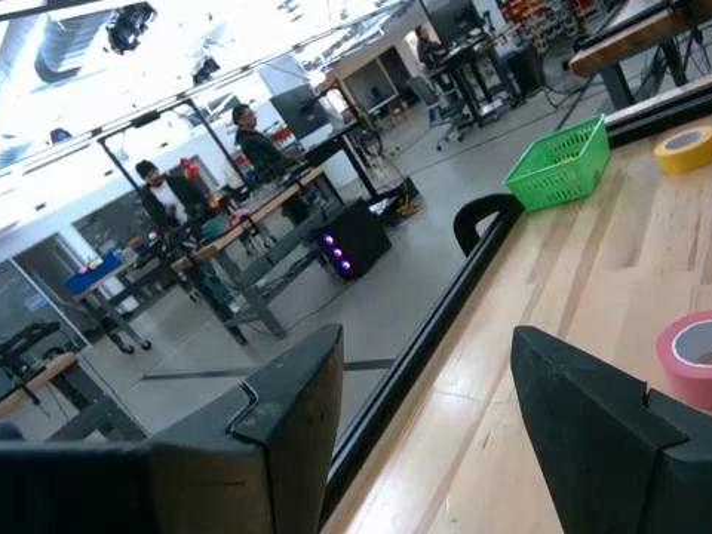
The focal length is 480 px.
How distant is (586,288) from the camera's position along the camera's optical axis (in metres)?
0.413

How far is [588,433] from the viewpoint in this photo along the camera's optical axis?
71mm

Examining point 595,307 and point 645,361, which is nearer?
point 645,361

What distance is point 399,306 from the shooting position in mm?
2669

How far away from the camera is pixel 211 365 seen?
3536mm

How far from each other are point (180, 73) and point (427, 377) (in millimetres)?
4646

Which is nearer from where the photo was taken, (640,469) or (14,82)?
(640,469)

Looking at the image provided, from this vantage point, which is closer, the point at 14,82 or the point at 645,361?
the point at 645,361

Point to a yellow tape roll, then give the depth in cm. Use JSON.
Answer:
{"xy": [689, 150], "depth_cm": 46.3}

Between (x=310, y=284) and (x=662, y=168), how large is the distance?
3462 mm

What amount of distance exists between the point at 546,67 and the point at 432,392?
4199 mm

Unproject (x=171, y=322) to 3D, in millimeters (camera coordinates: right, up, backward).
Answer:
(-1526, -464, -4115)

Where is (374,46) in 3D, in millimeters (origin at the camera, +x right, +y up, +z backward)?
(183, 2089, -4559)

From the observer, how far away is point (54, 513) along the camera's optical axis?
38 millimetres

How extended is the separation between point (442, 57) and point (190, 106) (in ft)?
7.426

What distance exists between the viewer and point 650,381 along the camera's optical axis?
11.53 inches

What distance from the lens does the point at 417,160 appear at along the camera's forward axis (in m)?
4.717

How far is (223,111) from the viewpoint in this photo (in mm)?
4414
